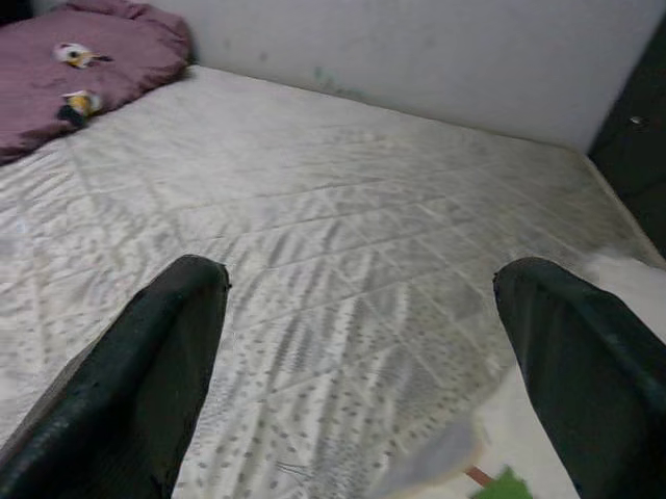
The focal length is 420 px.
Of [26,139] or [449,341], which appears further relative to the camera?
[26,139]

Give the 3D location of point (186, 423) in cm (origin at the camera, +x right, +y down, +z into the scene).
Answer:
(-2.7, 3.3, 7.8)

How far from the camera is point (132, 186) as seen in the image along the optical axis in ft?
2.47

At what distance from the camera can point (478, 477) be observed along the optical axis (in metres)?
0.30

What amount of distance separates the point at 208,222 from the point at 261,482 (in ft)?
1.40

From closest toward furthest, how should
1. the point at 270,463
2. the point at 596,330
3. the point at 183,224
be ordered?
the point at 596,330 → the point at 270,463 → the point at 183,224

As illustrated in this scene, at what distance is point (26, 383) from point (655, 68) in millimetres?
1347

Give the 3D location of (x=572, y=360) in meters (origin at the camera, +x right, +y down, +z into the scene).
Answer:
(0.043, 0.020, 0.074)

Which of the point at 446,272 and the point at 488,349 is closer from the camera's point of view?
the point at 488,349

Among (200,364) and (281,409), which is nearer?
(200,364)

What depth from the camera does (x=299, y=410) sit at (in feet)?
1.50

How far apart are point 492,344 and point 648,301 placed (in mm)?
190

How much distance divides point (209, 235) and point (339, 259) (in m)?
0.21

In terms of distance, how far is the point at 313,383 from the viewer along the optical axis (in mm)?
488

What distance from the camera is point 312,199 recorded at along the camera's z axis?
81.1 cm

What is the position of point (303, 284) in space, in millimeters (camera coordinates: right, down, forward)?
(-40, 56, 618)

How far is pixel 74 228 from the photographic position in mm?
645

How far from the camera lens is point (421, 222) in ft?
2.64

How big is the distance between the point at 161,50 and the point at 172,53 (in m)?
0.03

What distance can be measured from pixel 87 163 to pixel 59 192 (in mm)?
108

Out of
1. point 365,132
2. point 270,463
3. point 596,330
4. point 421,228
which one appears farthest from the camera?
point 365,132

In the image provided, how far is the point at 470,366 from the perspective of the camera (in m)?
0.55

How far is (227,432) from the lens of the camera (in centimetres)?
42.6
